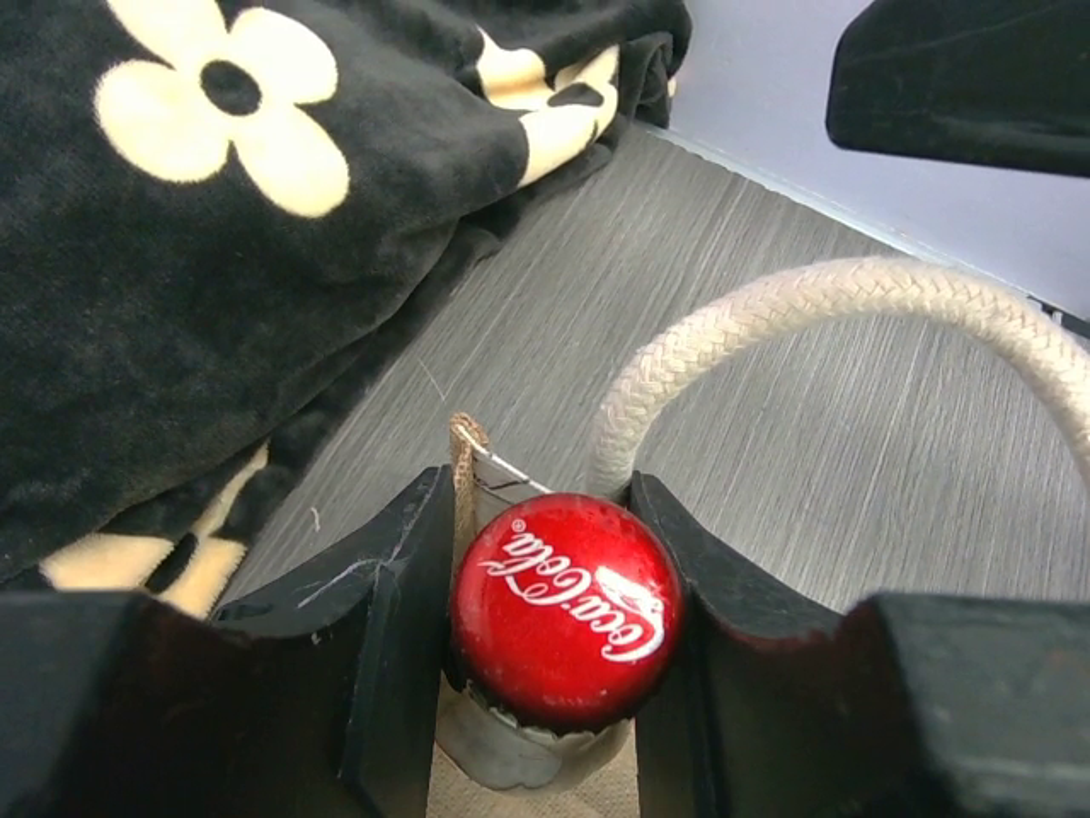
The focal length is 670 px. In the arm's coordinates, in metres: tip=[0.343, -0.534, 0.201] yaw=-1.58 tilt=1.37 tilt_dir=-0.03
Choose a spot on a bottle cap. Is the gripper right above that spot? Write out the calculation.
Bottle cap: at (566, 607)
Going straight down, the gripper lands at: (503, 630)
Error right in the image ~ 0.000 m
Error up in the image ~ -0.036 m (measured parallel to the ground, though from here the point appears above the landing spot)
Image right, in the arm's axes = (cos(yaw), sin(yaw)) = (cos(-1.58), sin(-1.58)) = (-0.009, -1.000)
Image up, in the arm's axes = (-sin(yaw), cos(yaw)) = (1.000, -0.009)
Move = error right * image right + error up * image up = 0.000 * (-0.009, -1.000) + (-0.036) * (1.000, -0.009) = (-0.036, 0.000) m
Goal = tip + move = (0.343, -0.534) + (-0.036, 0.000) = (0.307, -0.534) m
Length of the move = sqrt((-0.036)**2 + 0.000**2) = 0.036 m
Lined up (within 0.02 m)? 0.036 >= 0.02, so no
